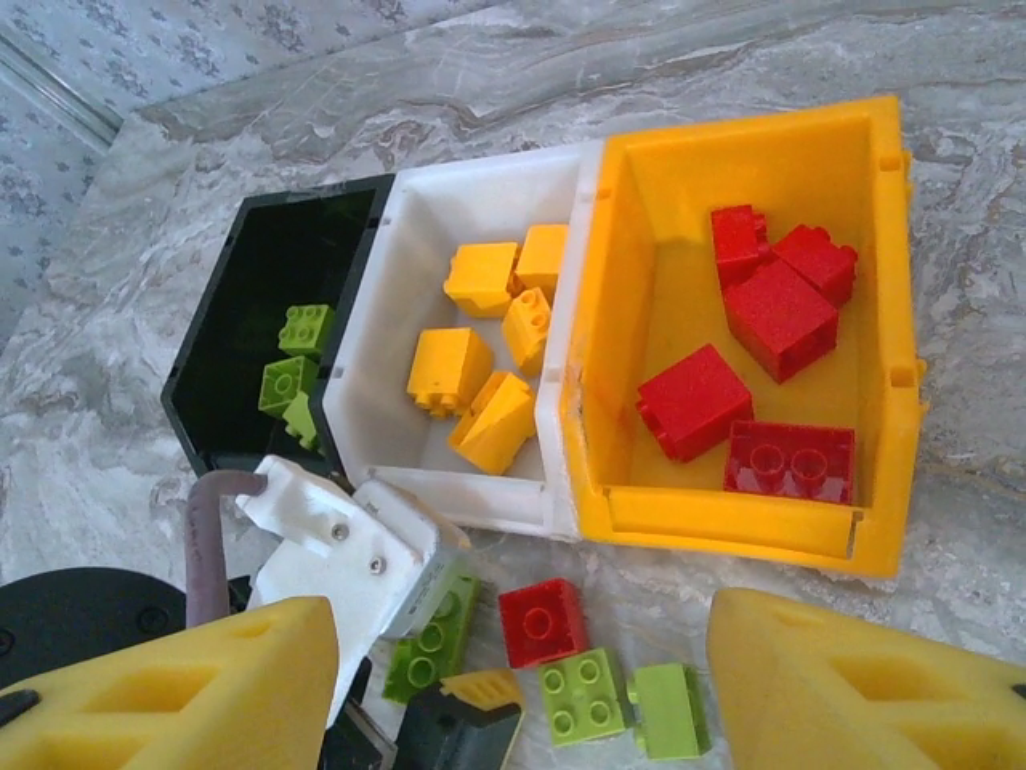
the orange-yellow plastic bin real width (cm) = 12.0
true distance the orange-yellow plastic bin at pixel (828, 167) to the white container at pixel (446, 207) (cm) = 19.3
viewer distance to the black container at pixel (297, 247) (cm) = 42.4
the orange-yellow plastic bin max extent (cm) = 18.2
